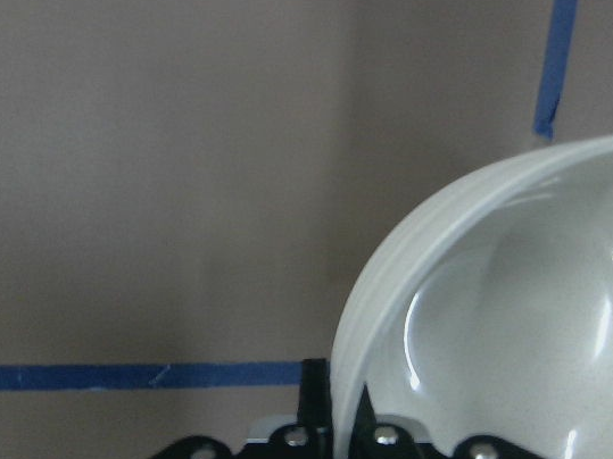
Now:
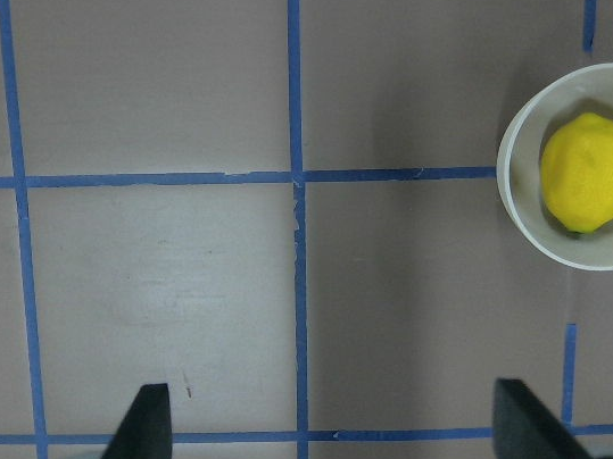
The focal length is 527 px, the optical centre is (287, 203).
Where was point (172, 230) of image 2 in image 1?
out of view
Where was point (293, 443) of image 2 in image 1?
out of view
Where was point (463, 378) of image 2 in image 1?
out of view
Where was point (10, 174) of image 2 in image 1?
out of view
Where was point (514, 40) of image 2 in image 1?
[394, 91]
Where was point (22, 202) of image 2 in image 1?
out of view
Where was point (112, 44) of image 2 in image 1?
out of view
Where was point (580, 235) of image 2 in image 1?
out of view
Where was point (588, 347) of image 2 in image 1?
out of view
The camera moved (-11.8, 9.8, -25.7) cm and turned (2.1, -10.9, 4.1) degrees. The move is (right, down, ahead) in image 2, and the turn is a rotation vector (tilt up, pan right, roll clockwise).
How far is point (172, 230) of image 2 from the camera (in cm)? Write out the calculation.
Same point in image 1: out of view, so can't triangulate
Depth by eye ≈ 46.1 cm
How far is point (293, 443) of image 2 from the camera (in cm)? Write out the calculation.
Same point in image 1: out of view, so can't triangulate
Depth by eye ≈ 48.6 cm
